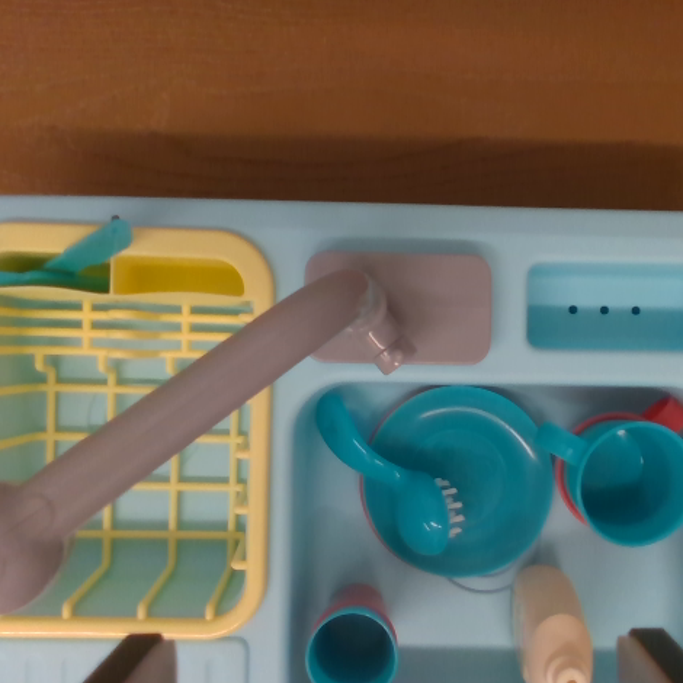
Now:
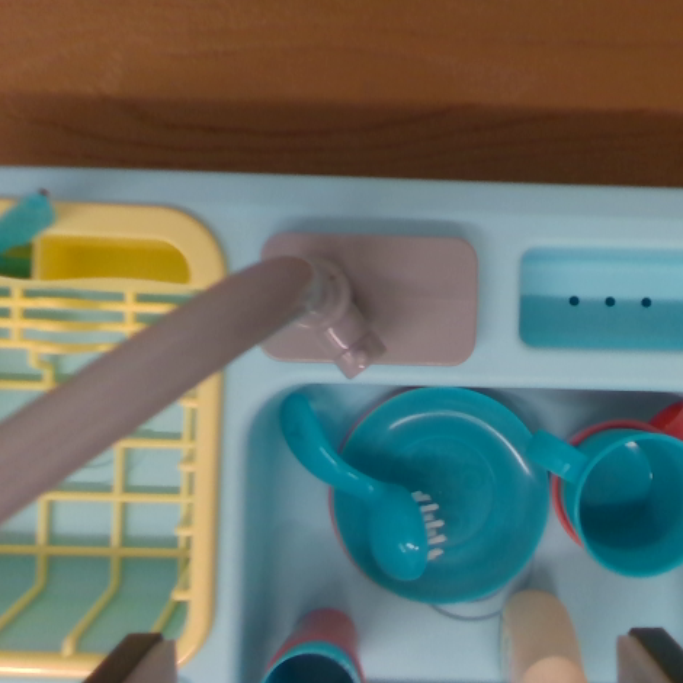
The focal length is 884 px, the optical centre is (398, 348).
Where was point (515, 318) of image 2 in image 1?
[523, 325]
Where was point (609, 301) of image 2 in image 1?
[603, 310]
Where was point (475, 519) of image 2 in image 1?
[489, 503]
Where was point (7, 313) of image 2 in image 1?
[79, 324]
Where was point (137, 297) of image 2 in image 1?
[192, 309]
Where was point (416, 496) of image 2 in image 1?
[438, 481]
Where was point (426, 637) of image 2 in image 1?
[446, 608]
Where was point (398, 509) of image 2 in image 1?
[423, 493]
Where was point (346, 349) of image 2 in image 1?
[383, 349]
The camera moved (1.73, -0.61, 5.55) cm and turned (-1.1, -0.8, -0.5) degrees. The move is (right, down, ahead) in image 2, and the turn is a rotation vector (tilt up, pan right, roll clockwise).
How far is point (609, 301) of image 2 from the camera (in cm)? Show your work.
In image 1: (603, 310)
Lens distortion: small
Without the rotation = (603, 310) rotated by (1.1, 0.8, 0.5) degrees = (617, 295)
Disparity in x = 617 - 609 = 8 px, too small to triangulate
Depth: about 39.6 cm
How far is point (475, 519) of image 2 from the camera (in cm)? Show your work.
In image 1: (489, 503)
Lens distortion: small
Without the rotation = (489, 503) rotated by (1.1, 0.8, 0.5) degrees = (500, 487)
Disparity in y = 487 - 519 = -32 px
Pixels from centre = 487 - 348 = 139 px
Depth = (focal length * move down - pixels from centre * move ahead) / disparity = (884 * (-0.61) - 139 * 5.55) / (-32) = (-539.24 - 771.45) / (-32) = -1310.69 / (-32) = 41.0 cm
